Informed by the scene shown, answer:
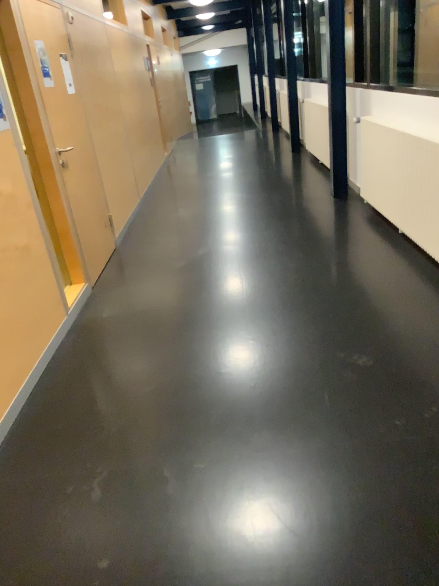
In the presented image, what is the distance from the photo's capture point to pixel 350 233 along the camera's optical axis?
4148 millimetres

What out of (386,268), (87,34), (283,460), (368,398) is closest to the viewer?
(283,460)

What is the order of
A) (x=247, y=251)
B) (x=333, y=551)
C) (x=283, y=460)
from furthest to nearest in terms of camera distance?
(x=247, y=251)
(x=283, y=460)
(x=333, y=551)

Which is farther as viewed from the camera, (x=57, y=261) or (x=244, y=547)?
(x=57, y=261)

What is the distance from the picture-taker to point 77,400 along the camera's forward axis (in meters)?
2.44

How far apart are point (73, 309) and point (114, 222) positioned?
1649mm

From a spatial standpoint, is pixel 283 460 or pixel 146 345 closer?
pixel 283 460

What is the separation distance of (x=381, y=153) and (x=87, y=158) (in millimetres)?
2449

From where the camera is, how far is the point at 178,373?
2.54 metres

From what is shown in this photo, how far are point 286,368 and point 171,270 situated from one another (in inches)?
67.2

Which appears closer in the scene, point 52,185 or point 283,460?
point 283,460

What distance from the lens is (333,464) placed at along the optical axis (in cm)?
183

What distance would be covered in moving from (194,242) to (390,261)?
5.77 ft

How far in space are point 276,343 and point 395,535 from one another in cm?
126

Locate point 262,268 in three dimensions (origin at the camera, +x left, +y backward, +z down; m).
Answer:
(-0.34, -3.69, -0.14)

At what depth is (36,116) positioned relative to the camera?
3.10 meters

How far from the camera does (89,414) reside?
7.60ft

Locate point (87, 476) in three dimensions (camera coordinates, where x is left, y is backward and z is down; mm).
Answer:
(528, -1945, 760)

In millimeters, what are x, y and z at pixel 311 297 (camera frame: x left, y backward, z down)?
(-597, -3127, 71)

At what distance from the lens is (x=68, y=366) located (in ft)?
8.99

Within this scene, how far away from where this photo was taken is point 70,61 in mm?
3941

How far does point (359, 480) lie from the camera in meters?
1.74

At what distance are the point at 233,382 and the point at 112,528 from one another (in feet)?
3.01
